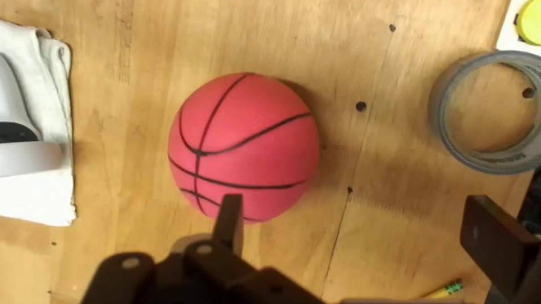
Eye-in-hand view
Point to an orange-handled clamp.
No orange-handled clamp in view, so I can't say.

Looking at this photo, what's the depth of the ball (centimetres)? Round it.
Along the camera's viewing axis, the ball is 26 centimetres out.

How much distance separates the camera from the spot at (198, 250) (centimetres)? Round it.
The distance from the camera to the spot at (198, 250) is 11 centimetres.

